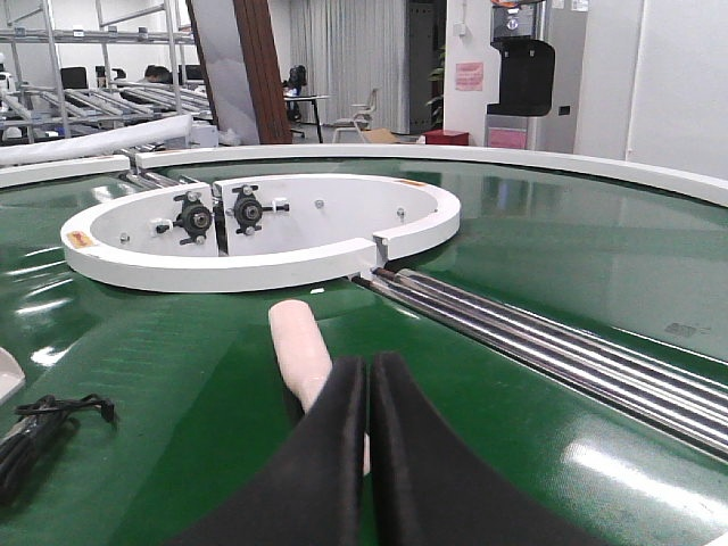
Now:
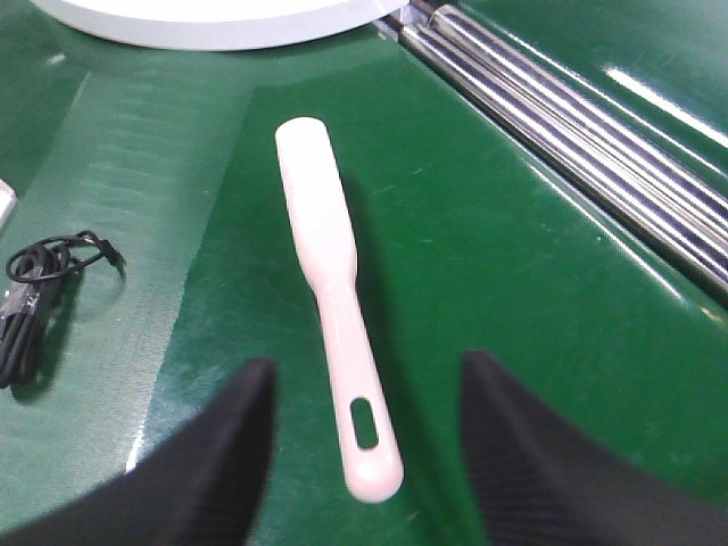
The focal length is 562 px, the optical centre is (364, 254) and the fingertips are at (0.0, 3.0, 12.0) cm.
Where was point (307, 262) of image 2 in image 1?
[288, 374]
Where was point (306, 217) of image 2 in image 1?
[289, 348]
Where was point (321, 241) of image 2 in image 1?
[301, 360]
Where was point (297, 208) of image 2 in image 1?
[283, 347]
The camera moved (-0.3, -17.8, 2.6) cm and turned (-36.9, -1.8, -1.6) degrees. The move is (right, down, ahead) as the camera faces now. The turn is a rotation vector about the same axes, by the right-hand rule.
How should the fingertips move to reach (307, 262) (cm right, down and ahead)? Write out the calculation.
Match in image 1: (288, 374)
Lens distortion: small
Without the rotation = (288, 374) rotated by (36.9, 1.8, 1.6) degrees = (303, -8)
Parallax in y = -8 - 262 = -270 px
Pixels from centre = -8 - 254 = -262 px
Depth = (focal length * move down - pixels from centre * move ahead) / parallax = (562 * (-17.8) - (-262) * 2.6) / (-270) = (-10003.6 - (-681.2)) / (-270) = -9322.4 / (-270) = 34.5 cm
Right of the camera = (x - centre x) * depth / focal length = (307 - 364) * 34.5 / 562 = -3.5 cm
Down from the camera = (y - centre y) * depth / focal length = (262 - 254) * 34.5 / 562 = 0.5 cm
From the fingertips = (right, down, depth) - fingertips = (-3.5, 0.5, 34.5) - (0.0, 3.0, 12.0) = (-3.5, -2.5, 22.5) cm
If I closed now, would that point be between the fingertips? no
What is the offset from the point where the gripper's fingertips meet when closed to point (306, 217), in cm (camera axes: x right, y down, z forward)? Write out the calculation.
Match in image 1: (289, 348)
Lens distortion: small
Without the rotation = (289, 348) rotated by (36.9, 1.8, 1.6) degrees = (303, -39)
Parallax in y = -39 - 217 = -256 px
Pixels from centre = -39 - 254 = -293 px
Depth = (focal length * move down - pixels from centre * move ahead) / parallax = (562 * (-17.8) - (-293) * 2.6) / (-256) = (-10003.6 - (-761.8)) / (-256) = -9241.8 / (-256) = 36.1 cm
Right of the camera = (x - centre x) * depth / focal length = (306 - 364) * 36.1 / 562 = -3.7 cm
Down from the camera = (y - centre y) * depth / focal length = (217 - 254) * 36.1 / 562 = -2.4 cm
From the fingertips = (right, down, depth) - fingertips = (-3.7, -2.4, 36.1) - (0.0, 3.0, 12.0) = (-3.7, -5.4, 24.1) cm
If I closed now, would that point be between the fingertips? no
